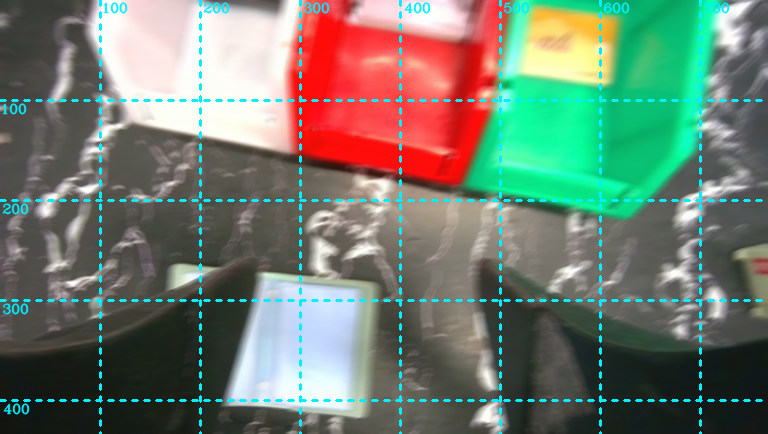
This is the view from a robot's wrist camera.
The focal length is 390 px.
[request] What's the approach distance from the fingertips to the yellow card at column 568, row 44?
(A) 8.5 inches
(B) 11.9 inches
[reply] A
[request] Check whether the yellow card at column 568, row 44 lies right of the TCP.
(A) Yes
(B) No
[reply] A
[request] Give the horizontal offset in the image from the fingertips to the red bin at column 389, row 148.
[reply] 0.5 inches to the right
